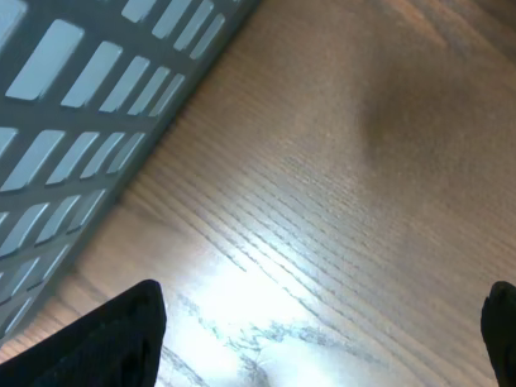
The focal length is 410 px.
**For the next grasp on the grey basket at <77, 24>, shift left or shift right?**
left

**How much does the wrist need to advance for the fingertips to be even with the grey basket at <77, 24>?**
about 5.4 centimeters

